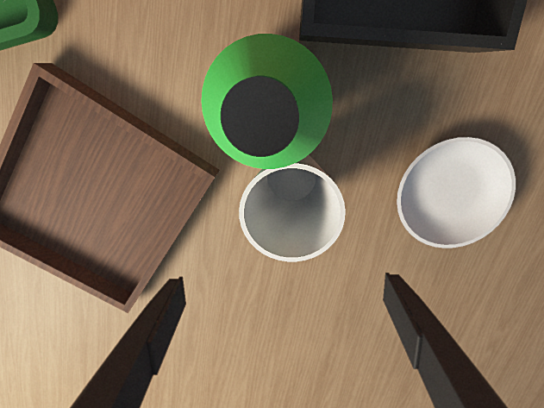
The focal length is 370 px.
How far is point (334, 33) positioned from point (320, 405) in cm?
37.0

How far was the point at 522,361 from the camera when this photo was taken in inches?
14.45

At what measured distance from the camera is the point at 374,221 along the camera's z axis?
320 mm

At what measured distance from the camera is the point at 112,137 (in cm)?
30.2

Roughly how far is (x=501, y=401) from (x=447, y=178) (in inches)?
10.01

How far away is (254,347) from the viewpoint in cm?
37.4

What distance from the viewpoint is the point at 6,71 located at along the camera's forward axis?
291 millimetres

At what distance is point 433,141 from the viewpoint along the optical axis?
0.293 m

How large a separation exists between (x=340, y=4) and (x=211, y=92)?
0.482 ft

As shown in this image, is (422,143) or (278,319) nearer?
(422,143)

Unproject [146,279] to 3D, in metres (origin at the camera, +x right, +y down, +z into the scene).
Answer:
(-0.109, 0.066, 0.326)

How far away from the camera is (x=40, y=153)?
310mm

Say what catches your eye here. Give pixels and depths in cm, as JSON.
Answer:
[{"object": "tray", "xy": [87, 189], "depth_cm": 31.9}, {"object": "bowl", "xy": [456, 192], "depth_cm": 30.3}, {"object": "cup", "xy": [292, 211], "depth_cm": 29.5}, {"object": "bottle", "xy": [266, 101], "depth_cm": 13.8}]

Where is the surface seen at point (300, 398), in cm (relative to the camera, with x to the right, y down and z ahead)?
(3.1, 21.1, 39.7)

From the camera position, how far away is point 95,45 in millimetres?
281

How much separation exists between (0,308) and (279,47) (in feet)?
1.239

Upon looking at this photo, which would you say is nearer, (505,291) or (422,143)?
(422,143)
